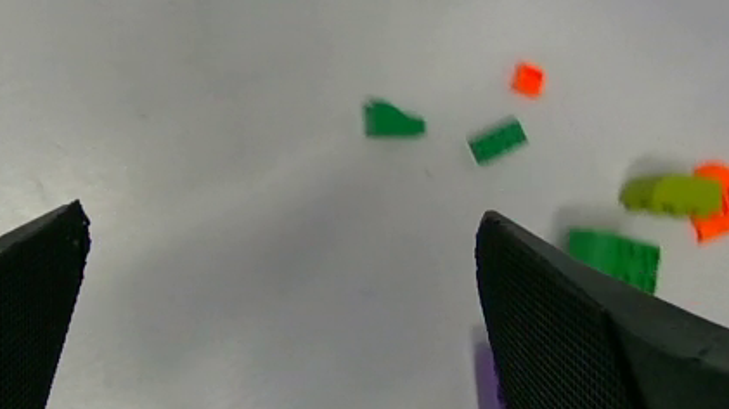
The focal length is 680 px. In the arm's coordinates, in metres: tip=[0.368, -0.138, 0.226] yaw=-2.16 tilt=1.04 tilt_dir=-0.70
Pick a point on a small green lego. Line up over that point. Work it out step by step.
Small green lego: pixel (504, 136)
Going straight down, the gripper lands at: (219, 232)
Offset right in the picture ≈ 0.164 m
Offset up in the picture ≈ 0.058 m
Picture right, in the arm's axes = (cos(yaw), sin(yaw)) = (cos(-2.16), sin(-2.16)) = (-0.556, -0.831)
Picture up, in the arm's axes = (-sin(yaw), cos(yaw)) = (0.831, -0.556)
Move = offset right × picture right + offset up × picture up = 0.164 × (-0.556, -0.831) + 0.058 × (0.831, -0.556) = (-0.043, -0.169) m
New position = tip + move = (0.368, -0.138) + (-0.043, -0.169) = (0.325, -0.307) m
Length of the move = √((-0.043)² + (-0.169)²) = 0.174 m
Lined up already (within 0.02 m)? 0.174 ≥ 0.02, so no
